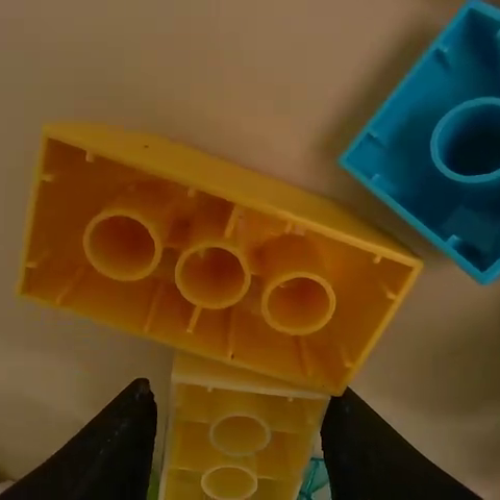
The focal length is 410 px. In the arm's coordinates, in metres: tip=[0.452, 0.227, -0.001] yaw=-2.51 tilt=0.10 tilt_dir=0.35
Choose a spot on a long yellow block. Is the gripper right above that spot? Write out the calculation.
Long yellow block: pixel (204, 175)
Going straight down, the gripper lands at: (235, 401)
Error right in the image ≈ -0.005 m
Error up in the image ≈ 0.054 m
Image right, in the arm's axes = (cos(yaw), sin(yaw)) = (cos(-2.51), sin(-2.51)) = (-0.807, -0.590)
Image up, in the arm's axes = (-sin(yaw), cos(yaw)) = (0.590, -0.807)
Move = error right · image right + error up · image up = -0.005 · (-0.807, -0.590) + 0.054 · (0.590, -0.807) = (0.036, -0.041) m
Goal = tip + move = (0.452, 0.227) + (0.036, -0.041) = (0.488, 0.186) m
Length of the move = √(0.036² + (-0.041)²) = 0.055 m
Lined up (within 0.02 m)? 0.055 ≥ 0.02, so no
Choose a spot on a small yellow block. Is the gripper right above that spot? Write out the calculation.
Small yellow block: pixel (190, 458)
Going straight down, the gripper lands at: (235, 401)
Error right in the image ≈ -0.010 m
Error up in the image ≈ -0.008 m
Image right, in the arm's axes = (cos(yaw), sin(yaw)) = (cos(-2.51), sin(-2.51)) = (-0.807, -0.590)
Image up, in the arm's axes = (-sin(yaw), cos(yaw)) = (0.590, -0.807)
Move = error right · image right + error up · image up = -0.010 · (-0.807, -0.590) + (-0.008) · (0.590, -0.807) = (0.003, 0.012) m
Goal = tip + move = (0.452, 0.227) + (0.003, 0.012) = (0.455, 0.239) m
Length of the move = √(0.003² + 0.012²) = 0.012 m
Lined up (within 0.02 m)? 0.012 < 0.02, so yes
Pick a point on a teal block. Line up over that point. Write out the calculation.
Teal block: pixel (411, 125)
Going straight down, the gripper lands at: (235, 401)
Error right in the image ≈ 0.031 m
Error up in the image ≈ 0.061 m
Image right, in the arm's axes = (cos(yaw), sin(yaw)) = (cos(-2.51), sin(-2.51)) = (-0.807, -0.590)
Image up, in the arm's axes = (-sin(yaw), cos(yaw)) = (0.590, -0.807)
Move = error right · image right + error up · image up = 0.031 · (-0.807, -0.590) + 0.061 · (0.590, -0.807) = (0.011, -0.068) m
Goal = tip + move = (0.452, 0.227) + (0.011, -0.068) = (0.463, 0.159) m
Length of the move = √(0.011² + (-0.068)²) = 0.069 m
Already lined up (within 0.02 m)? 0.069 ≥ 0.02, so no
